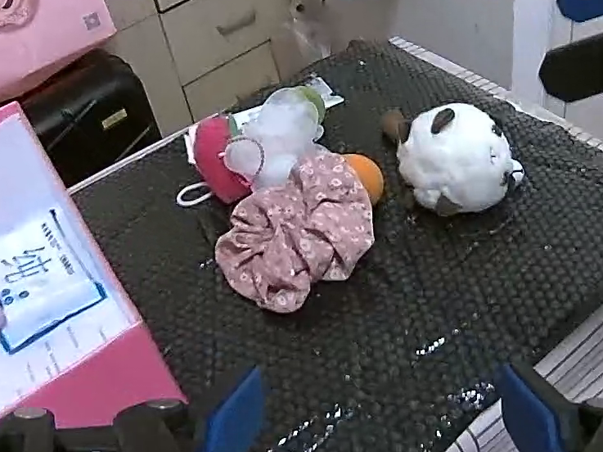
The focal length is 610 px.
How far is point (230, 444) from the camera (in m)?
0.107
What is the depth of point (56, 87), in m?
0.917
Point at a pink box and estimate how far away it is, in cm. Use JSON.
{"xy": [108, 373], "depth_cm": 24.3}
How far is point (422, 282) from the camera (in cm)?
39.0
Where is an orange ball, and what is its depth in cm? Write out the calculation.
Position in the image: (366, 177)
Edge pixels: (353, 153), (383, 195)
Size in the image = √((383 − 353)² + (195 − 153)²) = 52 px
Physical size ≈ 3.6 cm
Distance from the camera = focal length × physical size / size in the image = 610 × 3.6 / 52 = 42.2 cm
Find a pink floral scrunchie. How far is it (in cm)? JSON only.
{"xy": [300, 242], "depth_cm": 37.0}
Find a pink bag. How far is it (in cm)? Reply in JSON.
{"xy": [10, 13], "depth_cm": 82.2}
